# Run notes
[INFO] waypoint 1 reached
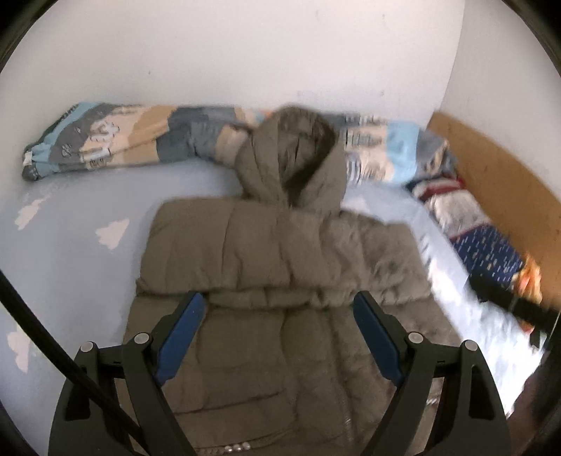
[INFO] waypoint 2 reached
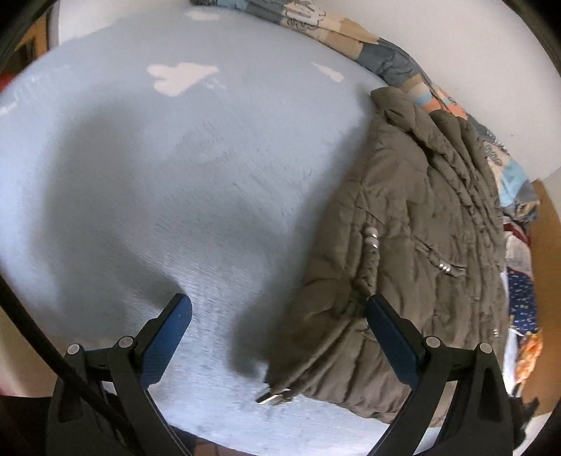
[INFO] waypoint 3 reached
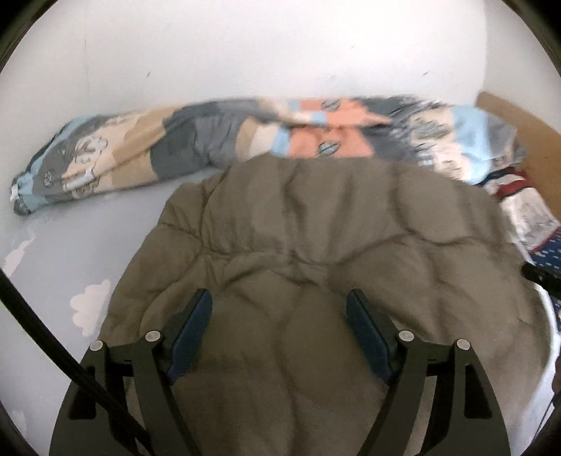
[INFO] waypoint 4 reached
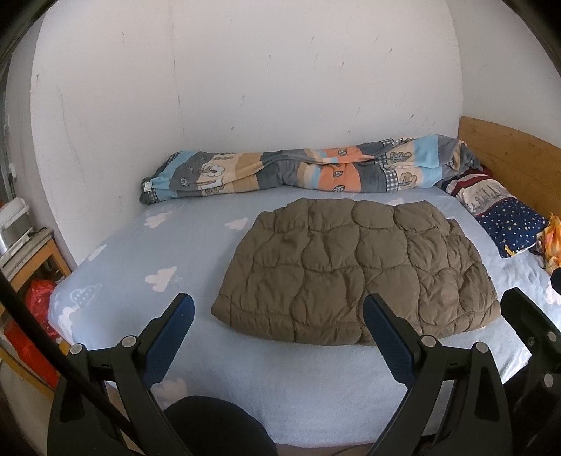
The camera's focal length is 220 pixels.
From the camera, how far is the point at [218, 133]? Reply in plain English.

1276 mm or so.

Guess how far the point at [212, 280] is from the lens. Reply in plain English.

I'd say 474 mm.

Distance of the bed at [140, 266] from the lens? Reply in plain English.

531 mm.

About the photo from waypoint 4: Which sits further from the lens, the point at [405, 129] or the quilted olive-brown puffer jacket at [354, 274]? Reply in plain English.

The farther one is the point at [405, 129].

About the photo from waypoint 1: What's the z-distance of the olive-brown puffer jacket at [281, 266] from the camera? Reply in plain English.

It's 268 mm away.

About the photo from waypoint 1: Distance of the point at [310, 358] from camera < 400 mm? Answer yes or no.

Yes.

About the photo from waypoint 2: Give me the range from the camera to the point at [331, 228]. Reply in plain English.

Maybe 142 mm.

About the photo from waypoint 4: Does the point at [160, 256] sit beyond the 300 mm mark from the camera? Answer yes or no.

Yes.

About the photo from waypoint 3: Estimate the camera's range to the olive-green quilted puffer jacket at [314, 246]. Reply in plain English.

132 mm.

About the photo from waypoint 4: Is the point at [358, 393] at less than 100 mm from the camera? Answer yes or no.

No.

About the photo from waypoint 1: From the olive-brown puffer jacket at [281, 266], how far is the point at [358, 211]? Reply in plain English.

Around 381 mm.

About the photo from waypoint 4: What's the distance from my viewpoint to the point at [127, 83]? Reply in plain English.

About 674 mm from the camera.

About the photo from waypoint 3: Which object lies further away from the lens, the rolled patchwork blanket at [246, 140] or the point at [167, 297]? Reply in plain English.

That would be the rolled patchwork blanket at [246, 140].

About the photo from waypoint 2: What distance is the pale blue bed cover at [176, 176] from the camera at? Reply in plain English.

Its depth is about 144 mm.

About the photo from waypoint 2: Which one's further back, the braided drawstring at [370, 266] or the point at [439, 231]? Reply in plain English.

The point at [439, 231] is more distant.

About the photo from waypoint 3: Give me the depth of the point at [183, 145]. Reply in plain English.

Maybe 363 mm.

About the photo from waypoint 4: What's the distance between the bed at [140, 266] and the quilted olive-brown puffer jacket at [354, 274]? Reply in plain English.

It's about 563 mm.

